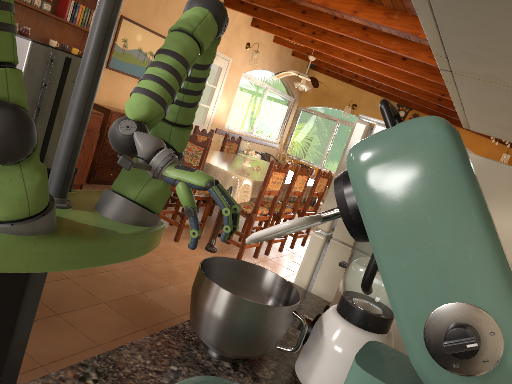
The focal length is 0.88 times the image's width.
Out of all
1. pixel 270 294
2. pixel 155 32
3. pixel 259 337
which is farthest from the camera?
pixel 155 32

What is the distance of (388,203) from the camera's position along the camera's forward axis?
46.5cm

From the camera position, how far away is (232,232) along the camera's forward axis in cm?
85.2

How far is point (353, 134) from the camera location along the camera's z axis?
1.37 meters

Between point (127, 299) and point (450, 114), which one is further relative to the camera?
point (450, 114)

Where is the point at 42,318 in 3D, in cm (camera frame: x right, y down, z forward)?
(-111.9, 66.3, 238.8)

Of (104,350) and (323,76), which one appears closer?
(104,350)

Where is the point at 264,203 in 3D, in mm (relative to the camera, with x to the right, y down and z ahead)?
(92, 125, 4933)

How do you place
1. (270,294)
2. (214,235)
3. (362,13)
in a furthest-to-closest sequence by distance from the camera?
(214,235) > (362,13) > (270,294)

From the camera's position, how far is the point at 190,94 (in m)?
1.14

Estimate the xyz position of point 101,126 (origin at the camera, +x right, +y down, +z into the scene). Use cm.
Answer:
(-175.1, -74.3, 516.2)

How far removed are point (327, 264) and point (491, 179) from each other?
20.37 inches

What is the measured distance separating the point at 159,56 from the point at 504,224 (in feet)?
3.13

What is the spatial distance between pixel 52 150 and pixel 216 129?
6391 mm

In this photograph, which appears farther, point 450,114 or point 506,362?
point 450,114

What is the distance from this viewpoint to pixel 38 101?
1.09 m

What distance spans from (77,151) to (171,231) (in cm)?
354.6

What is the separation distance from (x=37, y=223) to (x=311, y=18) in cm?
469.4

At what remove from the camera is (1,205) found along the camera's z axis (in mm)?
853

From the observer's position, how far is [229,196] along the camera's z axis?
0.84 metres

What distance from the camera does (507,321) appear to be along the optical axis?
416 millimetres

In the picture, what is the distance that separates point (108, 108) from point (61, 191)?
4.29 m

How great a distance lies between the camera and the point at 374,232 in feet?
1.55
